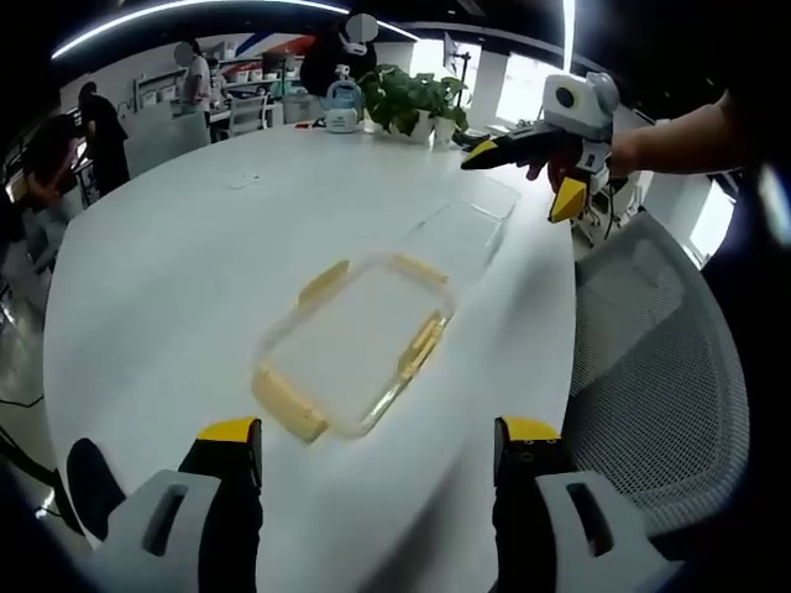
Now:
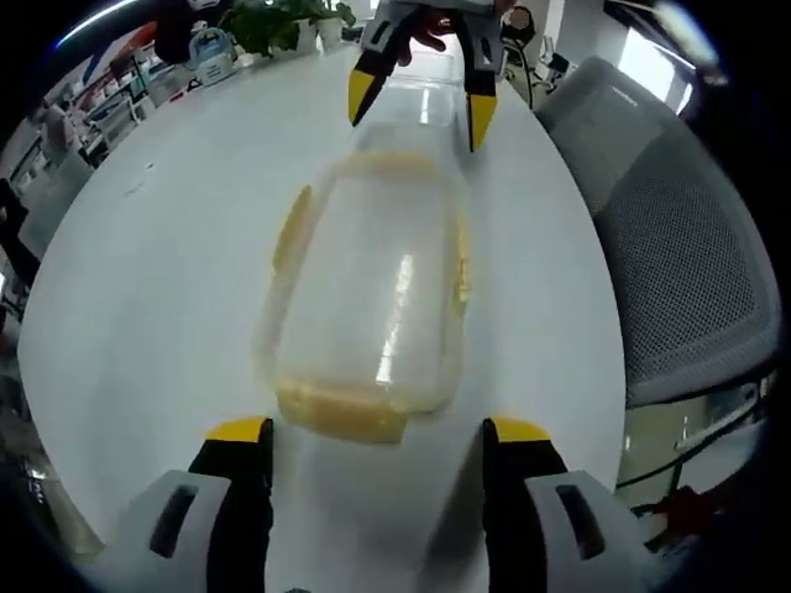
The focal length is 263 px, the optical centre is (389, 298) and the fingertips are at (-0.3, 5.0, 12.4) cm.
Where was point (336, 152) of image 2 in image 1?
[387, 244]
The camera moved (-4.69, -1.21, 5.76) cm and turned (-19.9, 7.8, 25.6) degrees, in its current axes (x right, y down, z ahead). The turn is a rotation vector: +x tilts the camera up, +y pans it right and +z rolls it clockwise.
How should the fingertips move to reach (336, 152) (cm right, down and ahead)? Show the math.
In image 1: (387, 244)
Lens distortion: too large to triangulate
Depth by eye: about 21.5 cm
Right of the camera: about -5.0 cm
Down from the camera: about -13.7 cm
Offset = (right, down, depth) - fingertips = (-5.0, -13.7, 21.5) - (-0.3, 5.0, 12.4) = (-4.7, -18.7, 9.1) cm
Between the fingers? no
